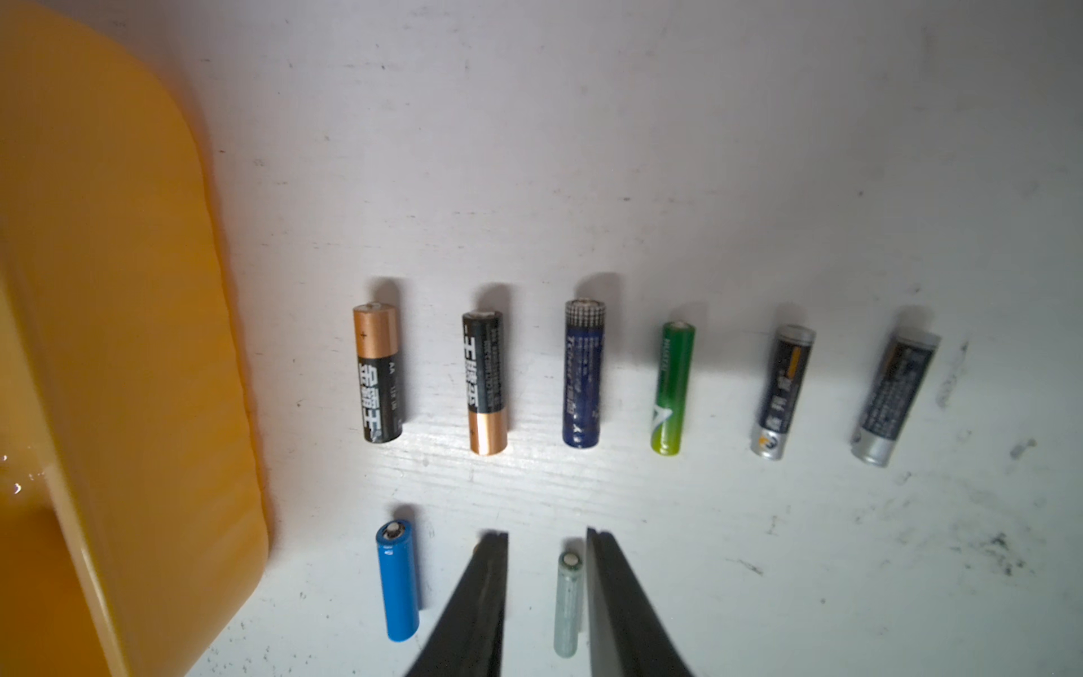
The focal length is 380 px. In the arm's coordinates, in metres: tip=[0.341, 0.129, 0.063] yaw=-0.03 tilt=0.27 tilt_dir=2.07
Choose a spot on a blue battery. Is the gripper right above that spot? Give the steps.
Blue battery: pixel (399, 581)
Going straight down, the gripper lands at: (561, 445)
Error right in the picture ≈ -0.066 m
Error up in the picture ≈ -0.058 m
Picture right, in the arm's axes = (cos(yaw), sin(yaw)) = (cos(-0.03), sin(-0.03)) = (1.000, -0.030)
Picture up, in the arm's axes = (-sin(yaw), cos(yaw)) = (0.030, 1.000)
Move = error right × picture right + error up × picture up = -0.066 × (1.000, -0.030) + (-0.058) × (0.030, 1.000) = (-0.068, -0.056) m
Target = tip + move = (0.341, 0.129) + (-0.068, -0.056) = (0.273, 0.073) m
Distance to move = √((-0.068)² + (-0.056)²) = 0.088 m
Lined up (within 0.02 m)? 0.088 ≥ 0.02, so no
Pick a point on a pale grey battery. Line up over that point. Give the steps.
Pale grey battery: pixel (567, 603)
Going straight down, the gripper lands at: (561, 445)
Error right in the picture ≈ 0.004 m
Error up in the picture ≈ -0.064 m
Picture right, in the arm's axes = (cos(yaw), sin(yaw)) = (cos(-0.03), sin(-0.03)) = (1.000, -0.030)
Picture up, in the arm's axes = (-sin(yaw), cos(yaw)) = (0.030, 1.000)
Move = error right × picture right + error up × picture up = 0.004 × (1.000, -0.030) + (-0.064) × (0.030, 1.000) = (0.002, -0.064) m
Target = tip + move = (0.341, 0.129) + (0.002, -0.064) = (0.343, 0.065) m
Distance to move = √(0.002² + (-0.064)²) = 0.064 m
Lined up already (within 0.02 m)? 0.064 ≥ 0.02, so no
